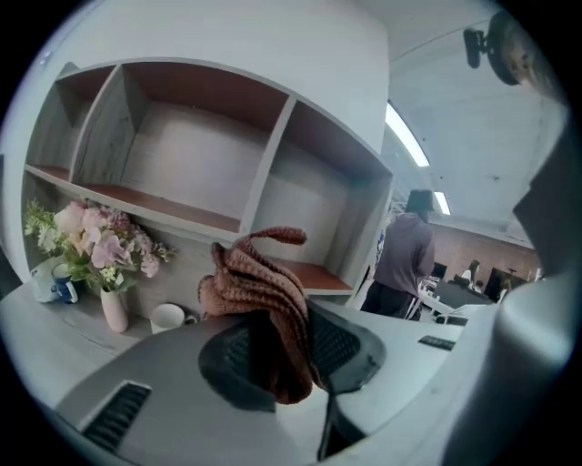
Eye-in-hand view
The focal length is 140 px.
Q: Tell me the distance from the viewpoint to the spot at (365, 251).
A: 0.283 meters
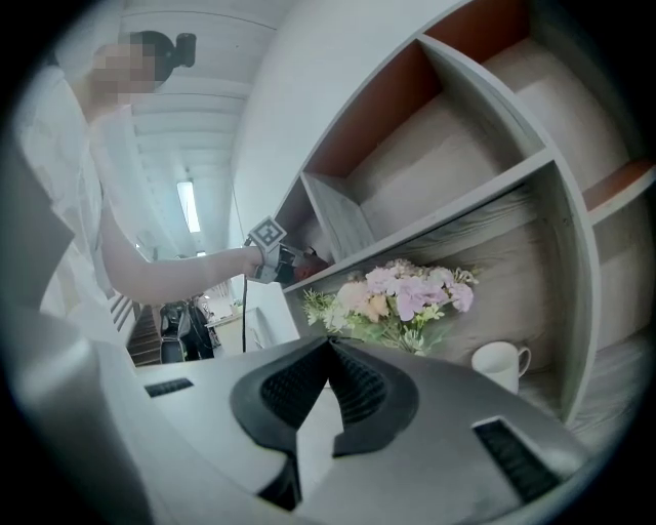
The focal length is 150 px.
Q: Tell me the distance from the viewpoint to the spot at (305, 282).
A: 0.378 meters
